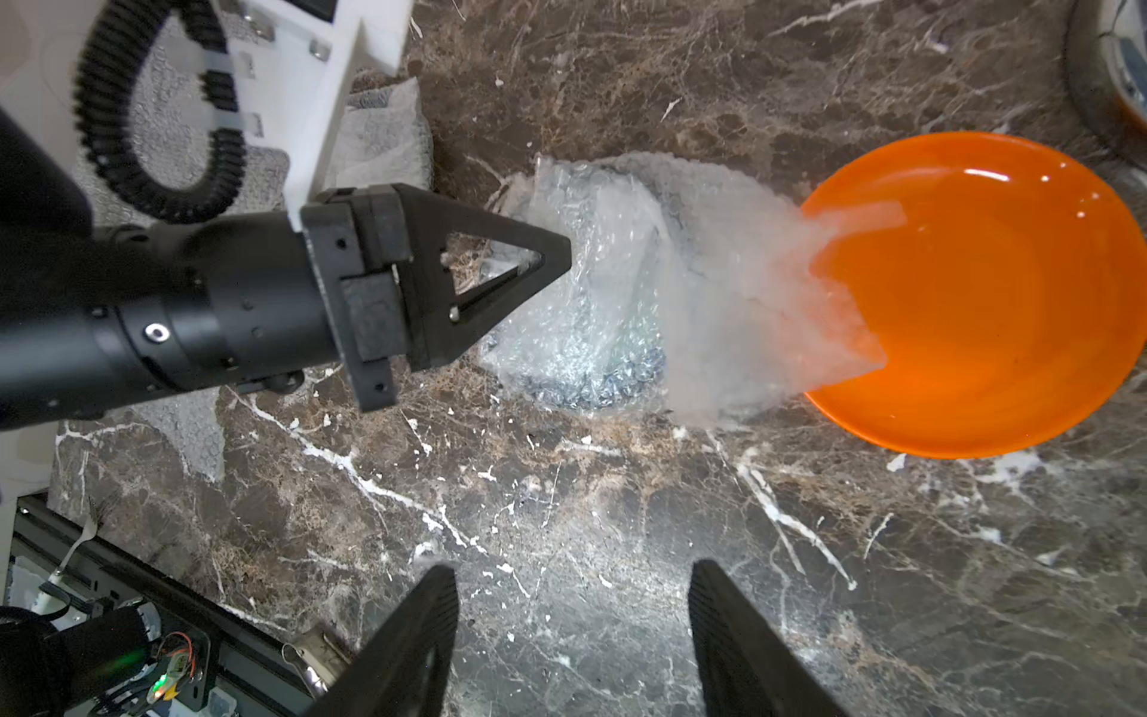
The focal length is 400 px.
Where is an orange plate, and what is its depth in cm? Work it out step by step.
Location: (1001, 292)
Endpoints: (972, 133), (980, 456)
Size in the image = √((980 - 972)² + (456 - 133)²) = 323 px
True size ≈ 14.9 cm
Distance = focal length · true size / size in the image = 400 · 14.9 / 323 = 18.5 cm
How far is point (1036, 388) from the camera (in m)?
0.192
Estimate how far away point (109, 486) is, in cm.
45.6
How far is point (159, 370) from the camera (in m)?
0.132
